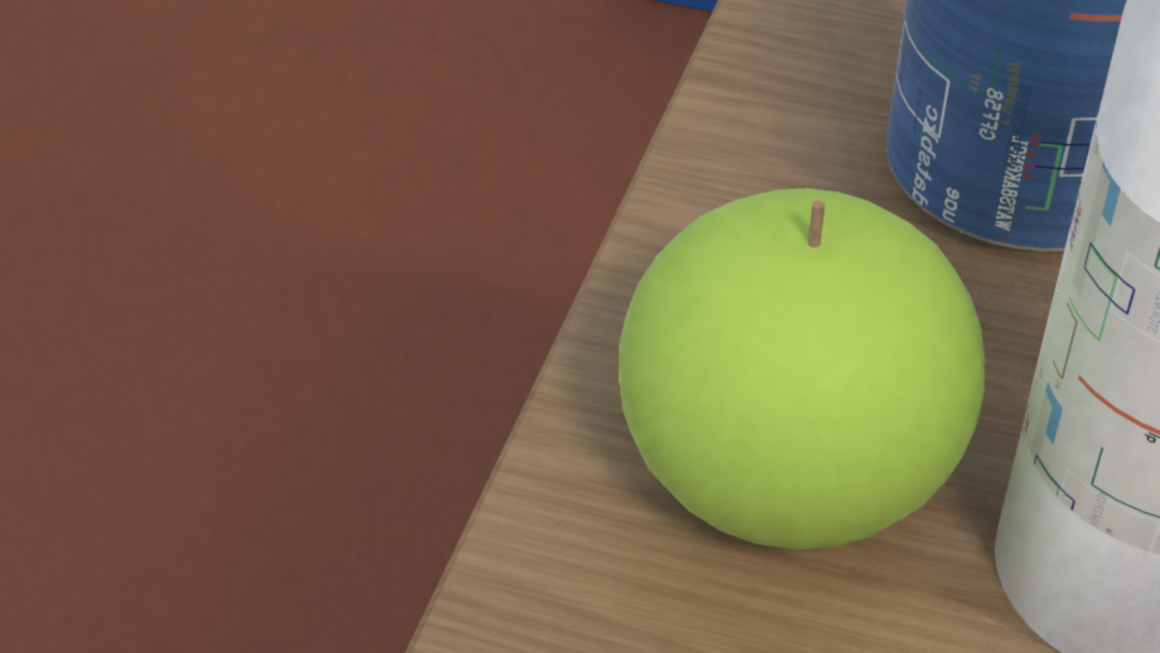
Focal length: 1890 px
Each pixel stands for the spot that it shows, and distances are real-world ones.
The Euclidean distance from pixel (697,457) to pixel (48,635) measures 106.9 centimetres.
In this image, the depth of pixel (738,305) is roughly 36.8 centimetres.
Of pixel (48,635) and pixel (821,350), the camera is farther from pixel (48,635).
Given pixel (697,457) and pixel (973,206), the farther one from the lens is pixel (973,206).
